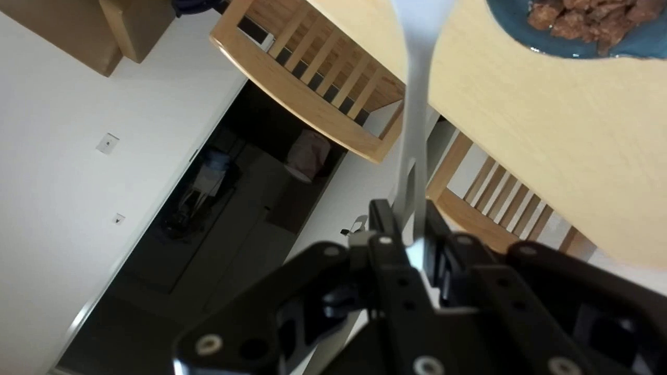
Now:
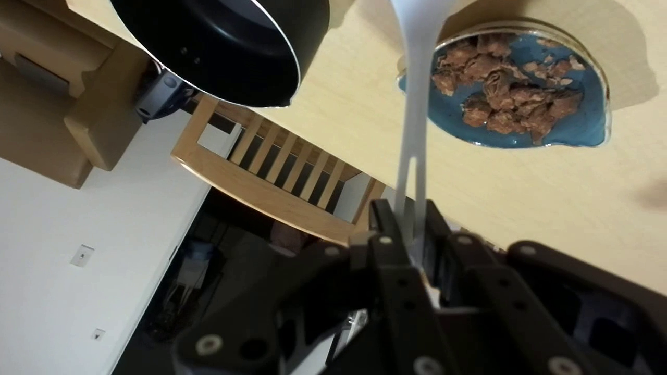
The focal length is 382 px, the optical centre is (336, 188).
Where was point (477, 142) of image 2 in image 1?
[536, 49]
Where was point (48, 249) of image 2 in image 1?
[76, 132]
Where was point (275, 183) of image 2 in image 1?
[308, 85]
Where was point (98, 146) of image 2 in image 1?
[130, 33]
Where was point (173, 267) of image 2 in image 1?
[191, 172]
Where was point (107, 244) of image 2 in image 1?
[131, 136]
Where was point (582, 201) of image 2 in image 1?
[626, 137]
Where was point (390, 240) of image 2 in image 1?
on the gripper
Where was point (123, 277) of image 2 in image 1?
[145, 170]
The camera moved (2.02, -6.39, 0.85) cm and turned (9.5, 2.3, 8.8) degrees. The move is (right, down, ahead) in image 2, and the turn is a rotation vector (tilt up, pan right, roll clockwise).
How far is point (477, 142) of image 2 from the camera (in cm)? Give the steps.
Same point in image 1: (536, 49)
Lens distortion: small
Corrected for the turn = (536, 49) rotated by (-9.5, -2.3, -8.8) degrees = (490, 93)
Disparity in y = 93 − 142 = -49 px
Pixels from centre = 93 − 188 = -95 px
Depth = (focal length × move down − pixels from centre × move ahead) ÷ disparity = (382 × (-6.39) − (-95) × 0.85) ÷ (-49) = (-2440.98 − (-80.75)) ÷ (-49) = -2360.23 ÷ (-49) = 48.2 cm
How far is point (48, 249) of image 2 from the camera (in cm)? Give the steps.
Same point in image 1: (76, 132)
Lens distortion: small
Corrected for the turn = (76, 132) rotated by (-9.5, -2.3, -8.8) degrees = (53, 237)
Disparity in y = 237 − 249 = -12 px
Pixels from centre = 237 − 188 = 49 px
Depth = (focal length × move down − pixels from centre × move ahead) ÷ disparity = (382 × (-6.39) − 49 × 0.85) ÷ (-12) = (-2440.98 − 41.65) ÷ (-12) = -2482.63 ÷ (-12) = 206.9 cm
